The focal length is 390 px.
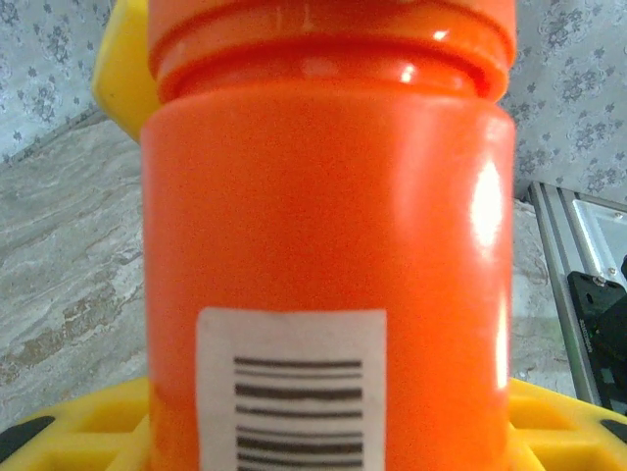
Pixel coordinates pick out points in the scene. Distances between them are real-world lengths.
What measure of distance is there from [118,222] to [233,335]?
18.31 inches

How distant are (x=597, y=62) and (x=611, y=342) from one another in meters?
0.375

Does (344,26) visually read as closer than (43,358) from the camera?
Yes

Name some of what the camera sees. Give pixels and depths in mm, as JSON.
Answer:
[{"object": "ridged cap", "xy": [332, 33], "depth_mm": 45}]

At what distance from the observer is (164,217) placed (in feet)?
0.169

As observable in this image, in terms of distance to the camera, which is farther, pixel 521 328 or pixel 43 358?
pixel 521 328

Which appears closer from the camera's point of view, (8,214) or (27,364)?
(27,364)

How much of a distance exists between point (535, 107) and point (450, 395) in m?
0.660

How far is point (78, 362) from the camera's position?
13.02 inches

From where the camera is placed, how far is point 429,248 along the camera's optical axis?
47 mm

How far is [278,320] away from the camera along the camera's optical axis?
0.046 meters

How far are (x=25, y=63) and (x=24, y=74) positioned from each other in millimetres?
14

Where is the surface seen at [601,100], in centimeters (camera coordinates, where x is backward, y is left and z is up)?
(-55.5, -41.3, 19.8)

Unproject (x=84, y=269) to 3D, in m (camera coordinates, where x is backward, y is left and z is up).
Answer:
(-0.399, 0.244, -0.035)

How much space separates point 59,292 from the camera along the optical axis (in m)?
0.376

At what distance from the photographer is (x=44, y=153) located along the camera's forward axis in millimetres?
520

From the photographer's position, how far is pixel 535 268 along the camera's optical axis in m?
0.505

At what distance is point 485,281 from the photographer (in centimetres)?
5.1
